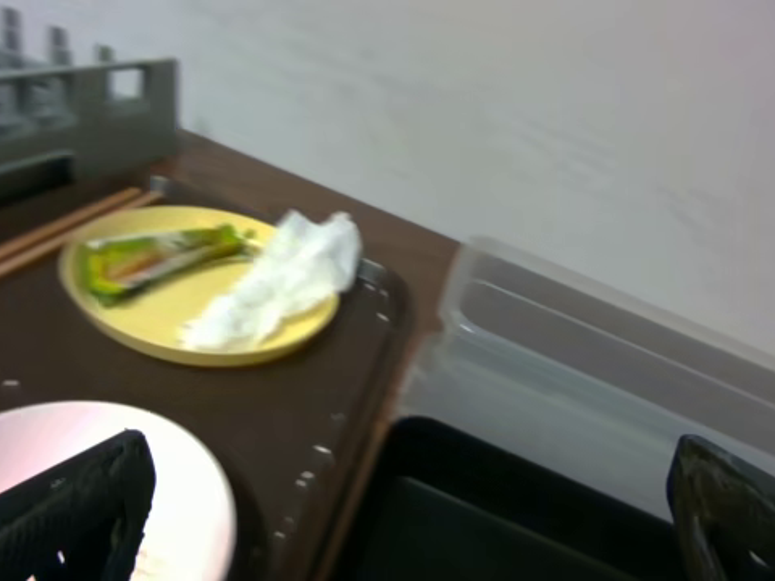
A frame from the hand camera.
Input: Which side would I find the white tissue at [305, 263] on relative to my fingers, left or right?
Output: left
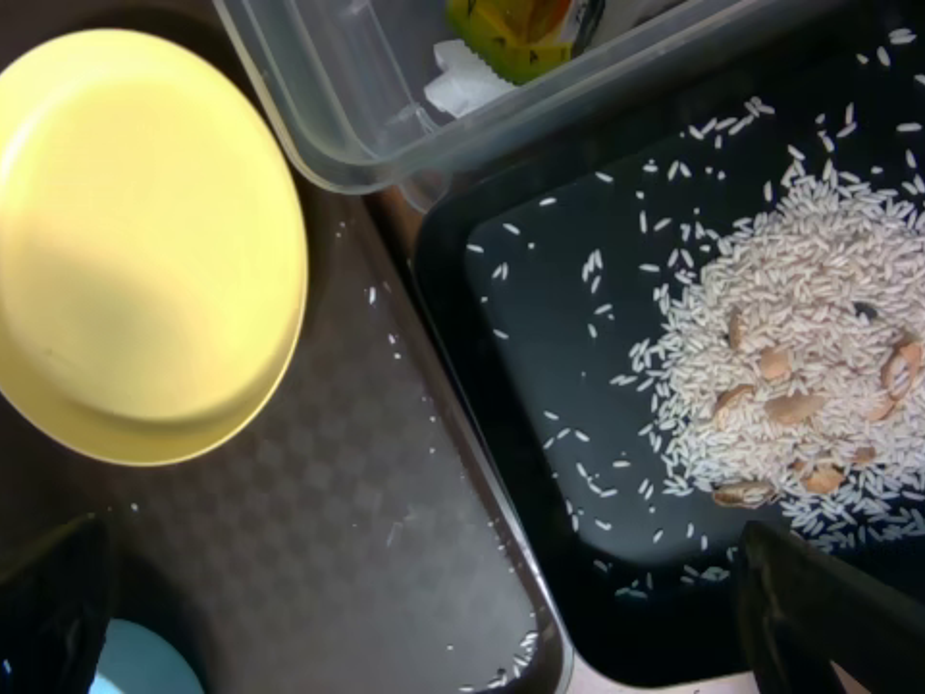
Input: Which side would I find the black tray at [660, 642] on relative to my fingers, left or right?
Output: right
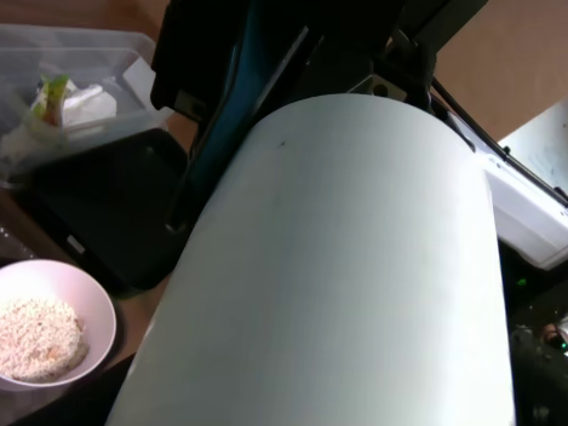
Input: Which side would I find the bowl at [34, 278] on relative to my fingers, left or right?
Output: left
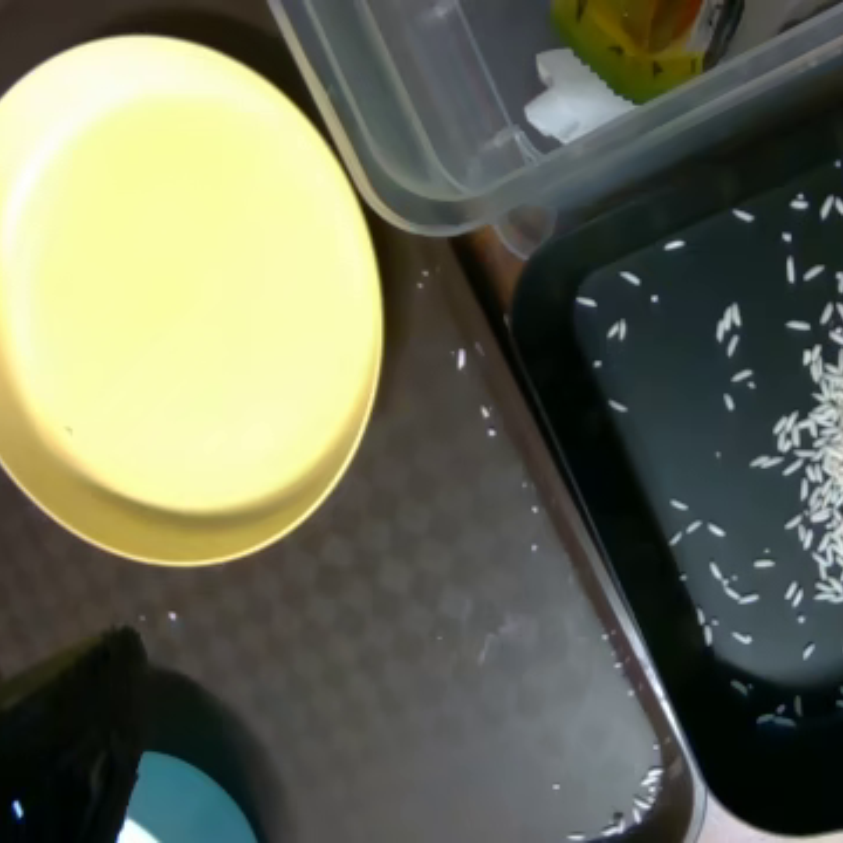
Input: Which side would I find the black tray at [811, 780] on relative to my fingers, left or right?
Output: right
